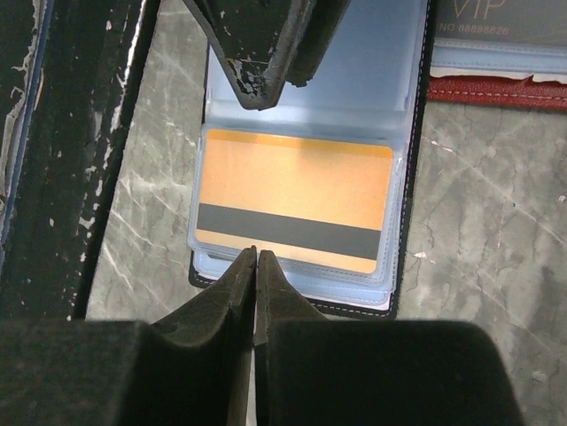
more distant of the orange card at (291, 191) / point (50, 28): point (50, 28)
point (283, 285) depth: 10.5 cm
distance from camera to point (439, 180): 16.8 cm
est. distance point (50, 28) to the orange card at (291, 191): 17.3 cm
